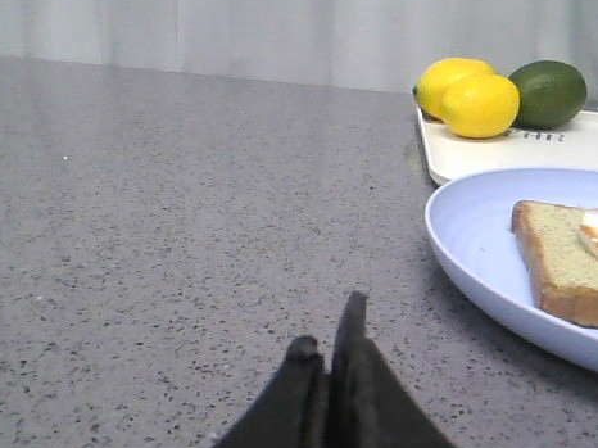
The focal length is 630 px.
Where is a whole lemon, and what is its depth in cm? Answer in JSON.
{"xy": [480, 104], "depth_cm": 55.3}
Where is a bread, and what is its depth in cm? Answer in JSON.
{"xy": [579, 288], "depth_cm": 28.4}
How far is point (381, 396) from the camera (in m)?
0.094
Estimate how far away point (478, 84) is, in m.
0.563
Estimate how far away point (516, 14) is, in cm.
72.3
